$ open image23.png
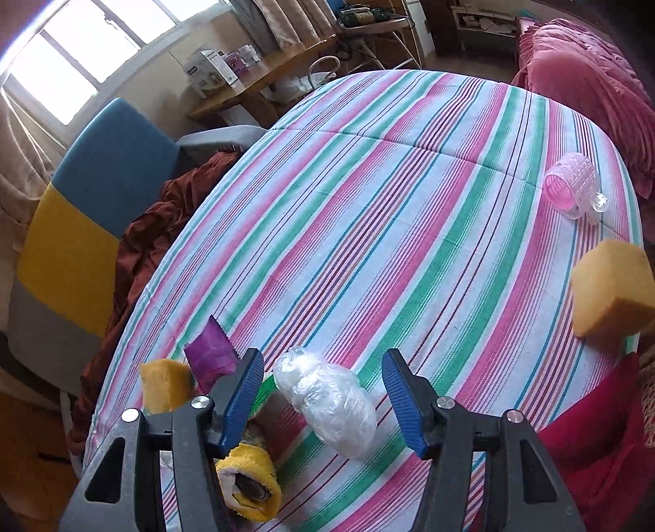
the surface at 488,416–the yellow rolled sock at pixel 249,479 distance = 5 inches
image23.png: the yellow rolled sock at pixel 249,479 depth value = 5 inches
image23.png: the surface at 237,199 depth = 12 inches
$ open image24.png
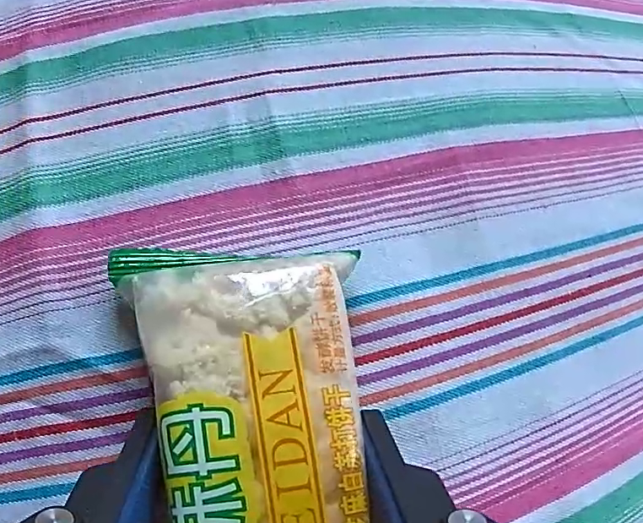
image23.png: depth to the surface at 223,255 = 11 inches
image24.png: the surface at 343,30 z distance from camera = 7 inches
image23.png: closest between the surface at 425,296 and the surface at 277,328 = The surface at 425,296
